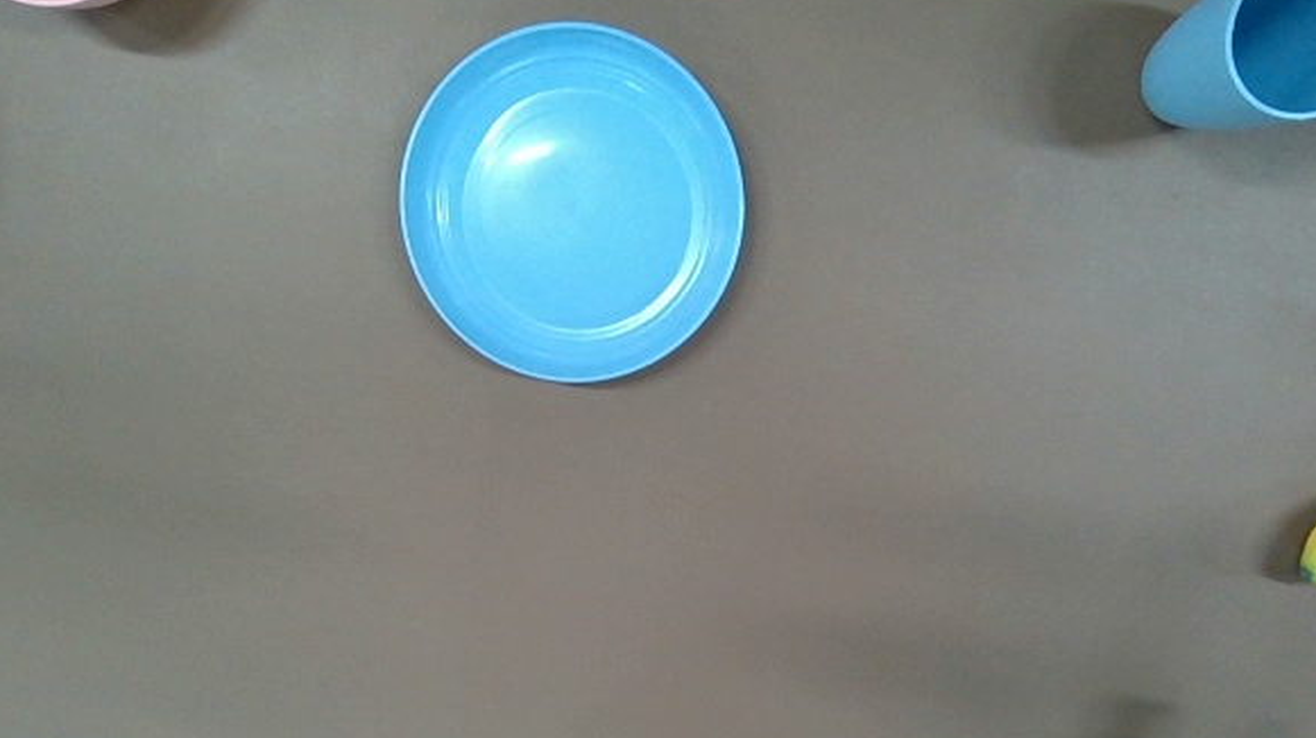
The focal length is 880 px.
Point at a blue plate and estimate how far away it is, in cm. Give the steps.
Pixel: (574, 200)
Edges: (573, 23), (573, 383)
Span in the image = 383 − 23 = 360 px
Actual span ≈ 20.2 cm
Depth = focal length × actual span ÷ span in the image = 880 × 20.2 ÷ 360 = 49.4 cm
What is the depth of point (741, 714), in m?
0.604
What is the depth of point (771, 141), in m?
0.513
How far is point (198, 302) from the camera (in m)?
0.547
